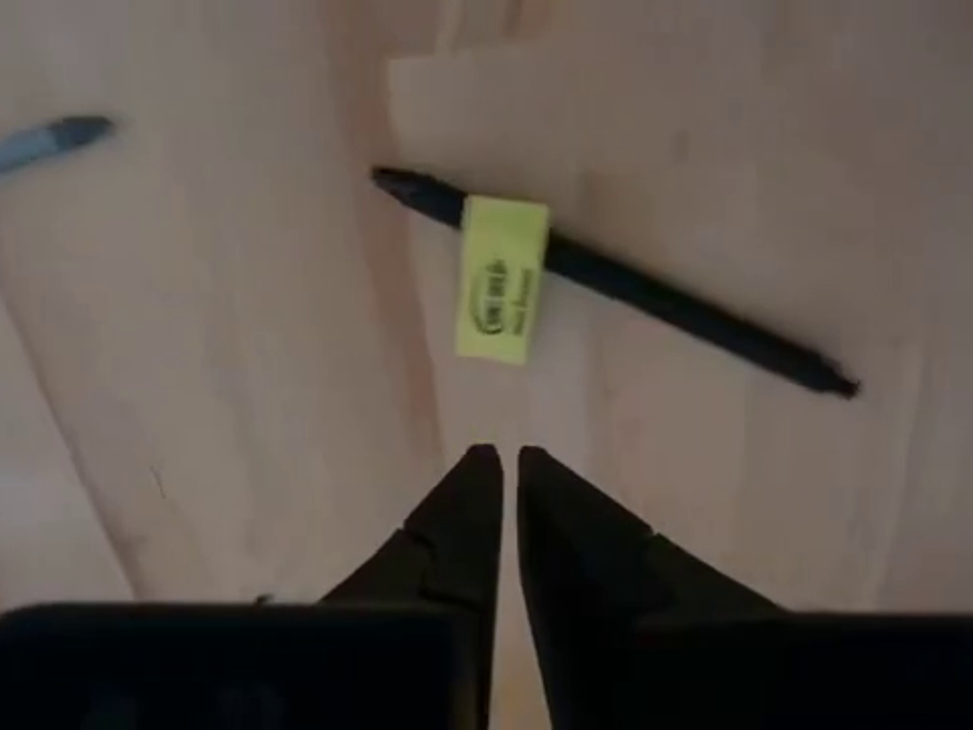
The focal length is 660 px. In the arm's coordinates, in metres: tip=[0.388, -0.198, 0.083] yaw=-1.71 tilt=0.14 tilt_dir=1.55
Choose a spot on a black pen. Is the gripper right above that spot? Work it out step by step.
Black pen: at (422, 191)
Where the gripper would land: (533, 331)
Offset right in the image: about -0.031 m
Offset up in the image: about 0.039 m
Image right, in the arm's axes = (cos(yaw), sin(yaw)) = (cos(-1.71), sin(-1.71)) = (-0.139, -0.990)
Image up, in the arm's axes = (-sin(yaw), cos(yaw)) = (0.990, -0.139)
Move = offset right * image right + offset up * image up = -0.031 * (-0.139, -0.990) + 0.039 * (0.990, -0.139) = (0.043, 0.025) m
Goal = tip + move = (0.388, -0.198) + (0.043, 0.025) = (0.431, -0.173) m
Length of the move = sqrt(0.043^2 + 0.025^2) = 0.050 m
Lined up (within 0.02 m)? 0.050 >= 0.02, so no
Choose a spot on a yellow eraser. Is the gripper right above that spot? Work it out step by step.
Yellow eraser: at (503, 224)
Where the gripper would land: (533, 331)
Offset right in the image: about -0.008 m
Offset up in the image: about 0.031 m
Image right, in the arm's axes = (cos(yaw), sin(yaw)) = (cos(-1.71), sin(-1.71)) = (-0.139, -0.990)
Image up, in the arm's axes = (-sin(yaw), cos(yaw)) = (0.990, -0.139)
Move = offset right * image right + offset up * image up = -0.008 * (-0.139, -0.990) + 0.031 * (0.990, -0.139) = (0.032, 0.004) m
Goal = tip + move = (0.388, -0.198) + (0.032, 0.004) = (0.420, -0.194) m
Length of the move = sqrt(0.032^2 + 0.004^2) = 0.032 m
Lined up (within 0.02 m)? 0.032 >= 0.02, so no
